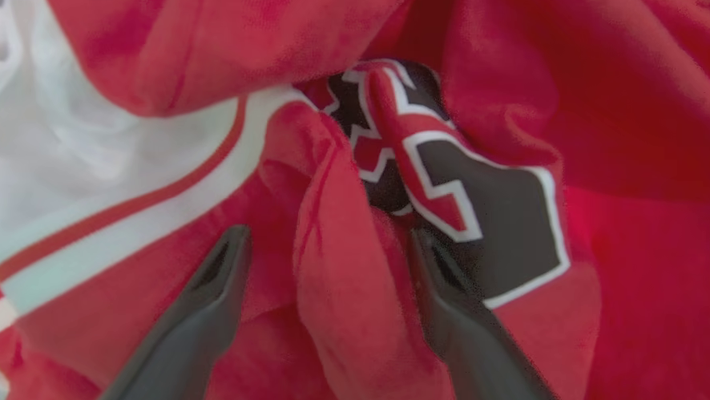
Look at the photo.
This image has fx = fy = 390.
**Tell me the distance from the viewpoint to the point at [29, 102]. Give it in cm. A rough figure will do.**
approx. 8 centimetres

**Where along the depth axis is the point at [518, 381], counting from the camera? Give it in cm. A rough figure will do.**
approx. 6 centimetres

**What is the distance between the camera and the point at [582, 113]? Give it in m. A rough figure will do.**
approx. 0.10 metres

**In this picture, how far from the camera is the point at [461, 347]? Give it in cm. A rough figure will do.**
approx. 7 centimetres

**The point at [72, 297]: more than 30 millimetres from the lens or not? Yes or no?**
yes

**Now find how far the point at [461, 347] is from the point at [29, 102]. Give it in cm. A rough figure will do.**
approx. 11 centimetres

